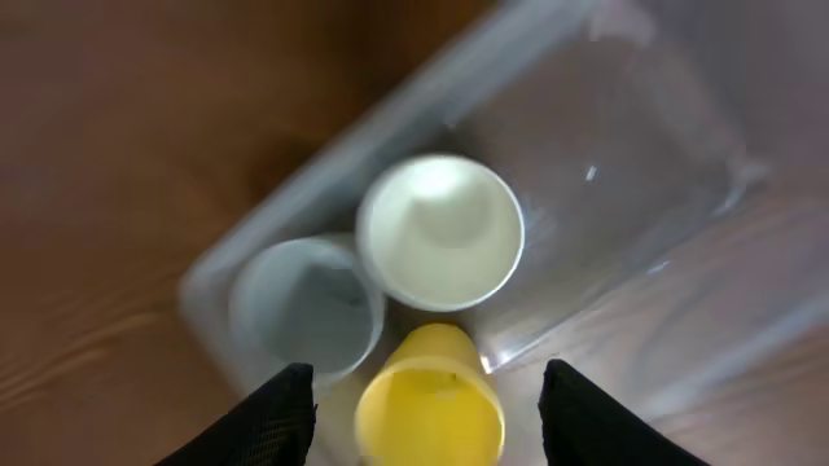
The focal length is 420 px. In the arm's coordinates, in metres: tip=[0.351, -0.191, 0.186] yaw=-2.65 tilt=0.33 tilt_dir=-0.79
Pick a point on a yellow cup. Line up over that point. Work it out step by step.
Yellow cup: at (430, 413)
Going straight down, the gripper lands at: (438, 271)
Offset right in the picture ≈ -0.004 m
Offset up in the picture ≈ -0.091 m
Picture right, in the arm's axes = (cos(yaw), sin(yaw)) = (cos(-2.65), sin(-2.65)) = (-0.882, -0.472)
Picture up, in the arm's axes = (-sin(yaw), cos(yaw)) = (0.472, -0.882)
Move = offset right · picture right + offset up · picture up = -0.004 · (-0.882, -0.472) + (-0.091) · (0.472, -0.882) = (-0.039, 0.082) m
New position = tip + move = (0.351, -0.191) + (-0.039, 0.082) = (0.312, -0.109) m
Distance to move = √((-0.039)² + 0.082²) = 0.091 m
Lined up to begin with (within 0.02 m)? 0.091 ≥ 0.02, so no
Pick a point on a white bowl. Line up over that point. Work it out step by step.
White bowl: at (438, 215)
Going straight down, the gripper lands at: (438, 271)
Offset right in the picture ≈ 0.000 m
Offset up in the picture ≈ 0.027 m
Picture right, in the arm's axes = (cos(yaw), sin(yaw)) = (cos(-2.65), sin(-2.65)) = (-0.882, -0.472)
Picture up, in the arm's axes = (-sin(yaw), cos(yaw)) = (0.472, -0.882)
Move = offset right · picture right + offset up · picture up = 0.000 · (-0.882, -0.472) + 0.027 · (0.472, -0.882) = (0.013, -0.024) m
New position = tip + move = (0.351, -0.191) + (0.013, -0.024) = (0.364, -0.215) m
Distance to move = √(0.013² + (-0.024)²) = 0.027 m
Lined up to begin with (within 0.02 m)? 0.027 ≥ 0.02, so no
